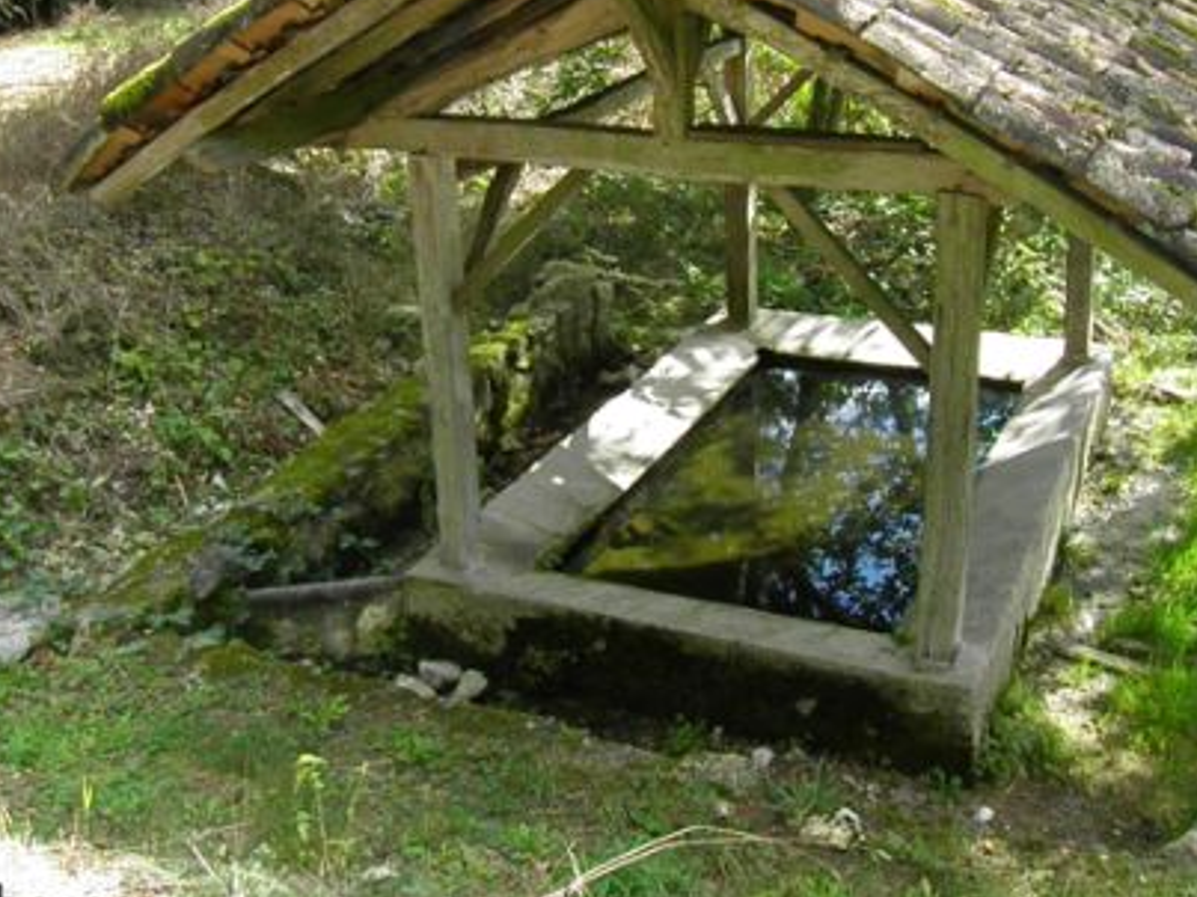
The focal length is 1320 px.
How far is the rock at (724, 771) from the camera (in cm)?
440.2
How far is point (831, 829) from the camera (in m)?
4.074
